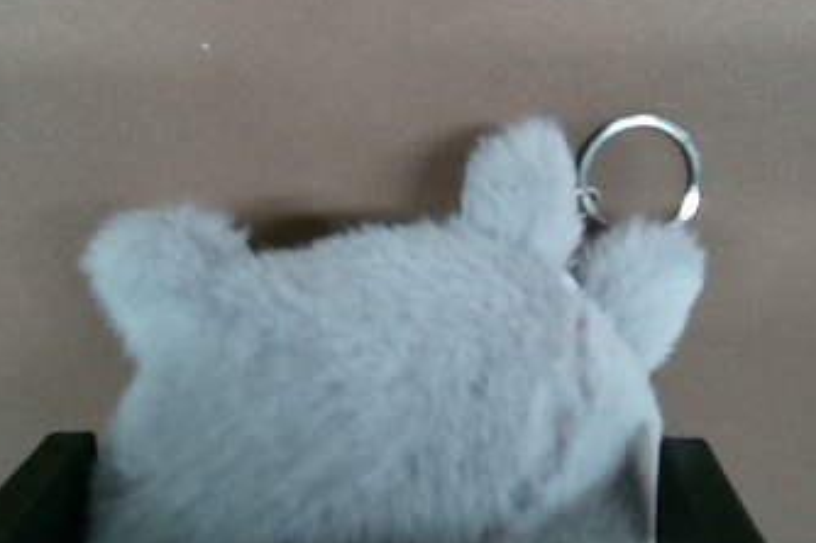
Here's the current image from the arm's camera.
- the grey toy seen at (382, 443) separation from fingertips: 1.7 inches
